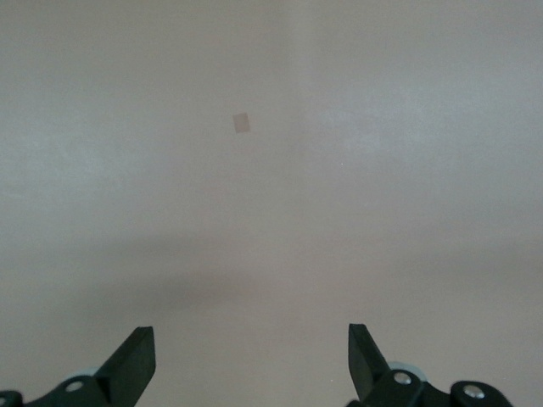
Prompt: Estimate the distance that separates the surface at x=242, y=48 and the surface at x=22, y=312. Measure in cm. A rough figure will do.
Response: 58 cm

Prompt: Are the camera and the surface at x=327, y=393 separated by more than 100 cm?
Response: No

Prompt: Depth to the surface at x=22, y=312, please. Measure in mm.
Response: 564 mm

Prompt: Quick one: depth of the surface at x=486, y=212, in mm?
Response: 548 mm

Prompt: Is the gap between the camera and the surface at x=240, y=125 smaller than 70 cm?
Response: Yes

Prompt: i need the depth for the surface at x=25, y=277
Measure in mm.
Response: 558 mm

